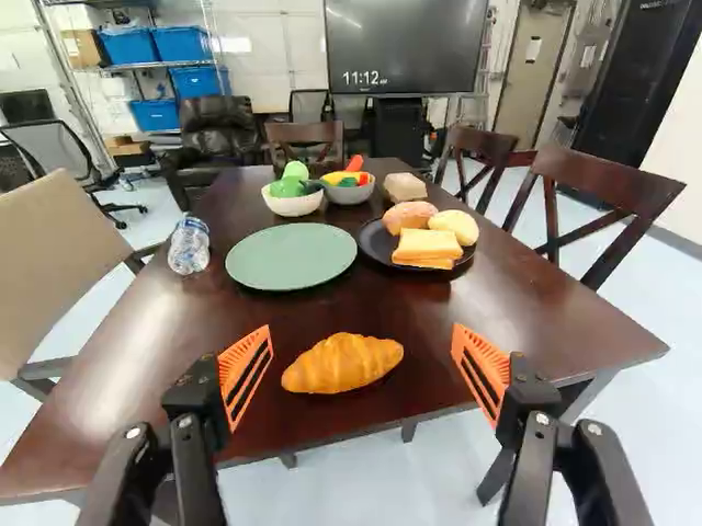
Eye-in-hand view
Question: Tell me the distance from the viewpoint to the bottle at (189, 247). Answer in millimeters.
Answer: Close to 480mm.

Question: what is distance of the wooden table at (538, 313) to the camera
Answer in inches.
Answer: Somewhere near 15.8in.

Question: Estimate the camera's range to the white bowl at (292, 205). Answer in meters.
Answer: Maybe 0.669m.

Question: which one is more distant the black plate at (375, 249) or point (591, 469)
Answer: The farther one is the black plate at (375, 249).

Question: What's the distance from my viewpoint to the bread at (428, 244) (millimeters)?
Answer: The depth is 487mm.

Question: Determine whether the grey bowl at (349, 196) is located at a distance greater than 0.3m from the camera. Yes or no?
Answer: yes

